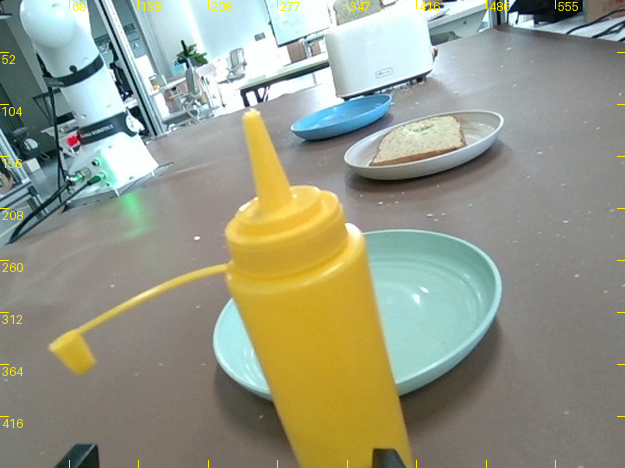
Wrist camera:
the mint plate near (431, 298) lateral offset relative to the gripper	right 0.13 m
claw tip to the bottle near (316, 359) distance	0.05 m
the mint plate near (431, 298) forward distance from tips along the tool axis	0.17 m
